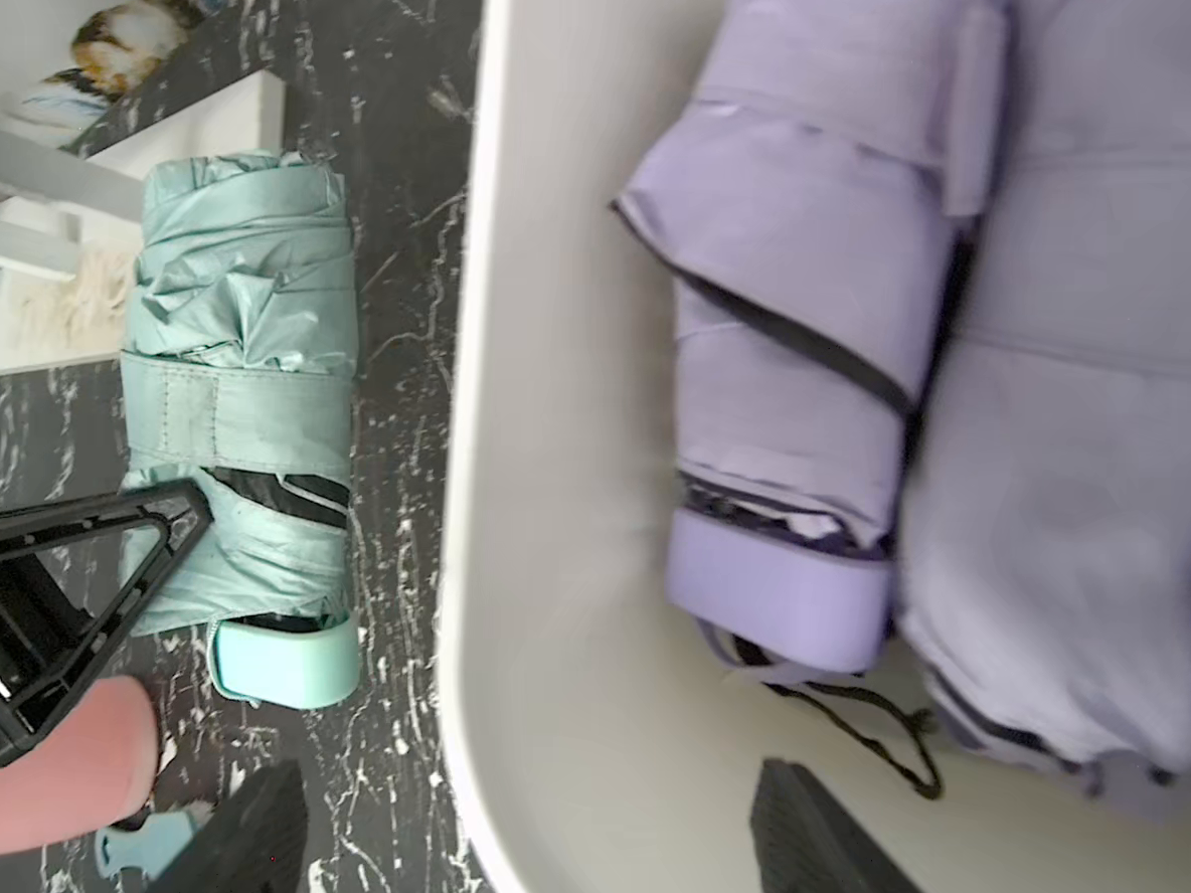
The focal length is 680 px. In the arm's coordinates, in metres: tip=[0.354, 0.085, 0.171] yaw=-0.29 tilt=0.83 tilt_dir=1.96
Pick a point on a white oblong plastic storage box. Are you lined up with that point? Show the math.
White oblong plastic storage box: at (609, 746)
Spot straight below the gripper: (742, 677)
Gap right in the picture: about -0.020 m
Gap up in the picture: about -0.011 m
Picture right, in the arm's axes = (cos(yaw), sin(yaw)) = (cos(-0.29), sin(-0.29)) = (0.958, -0.286)
Picture up, in the arm's axes = (-sin(yaw), cos(yaw)) = (0.286, 0.958)
Move = gap right * picture right + gap up * picture up = -0.020 * (0.958, -0.286) + (-0.011) * (0.286, 0.958) = (-0.022, -0.005) m
New position = tip + move = (0.354, 0.085) + (-0.022, -0.005) = (0.332, 0.080) m
Distance to move = sqrt((-0.022)^2 + (-0.005)^2) = 0.023 m
Lined up (within 0.02 m)? 0.023 >= 0.02, so no
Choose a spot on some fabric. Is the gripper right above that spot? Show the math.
Fabric: at (240, 332)
Spot straight below the gripper: (742, 677)
Gap right in the picture: about -0.137 m
Gap up in the picture: about 0.091 m
Picture right, in the arm's axes = (cos(yaw), sin(yaw)) = (cos(-0.29), sin(-0.29)) = (0.958, -0.286)
Picture up, in the arm's axes = (-sin(yaw), cos(yaw)) = (0.286, 0.958)
Move = gap right * picture right + gap up * picture up = -0.137 * (0.958, -0.286) + 0.091 * (0.286, 0.958) = (-0.105, 0.126) m
New position = tip + move = (0.354, 0.085) + (-0.105, 0.126) = (0.249, 0.211) m
Distance to move = sqrt((-0.105)^2 + 0.126^2) = 0.164 m
Lined up (within 0.02 m)? 0.164 >= 0.02, so no
